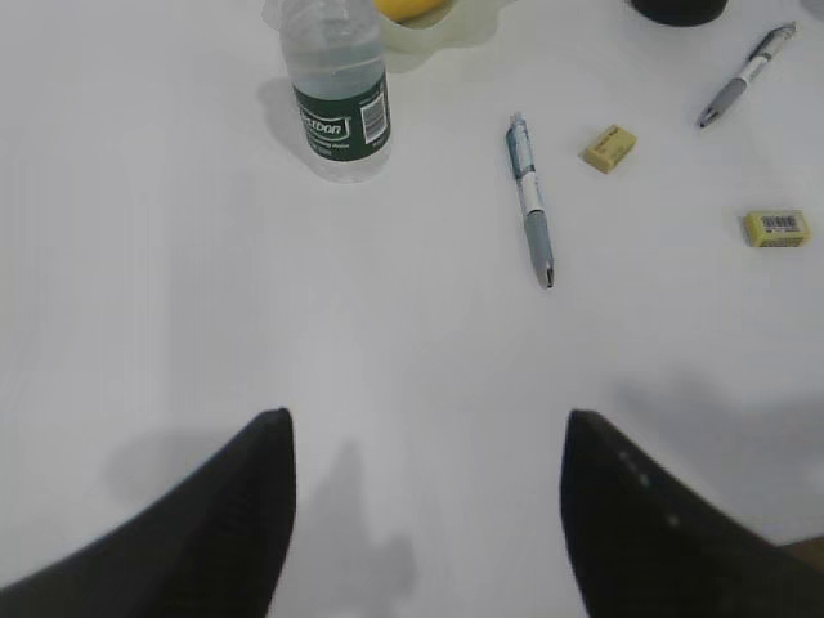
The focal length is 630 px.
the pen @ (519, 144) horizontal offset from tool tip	Right: 2.7 inches
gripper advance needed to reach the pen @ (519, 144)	13.4 inches
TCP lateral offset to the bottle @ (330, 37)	Left: 1.9 inches
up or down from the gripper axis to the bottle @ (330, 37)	Up
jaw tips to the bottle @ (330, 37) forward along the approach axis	10.7 inches
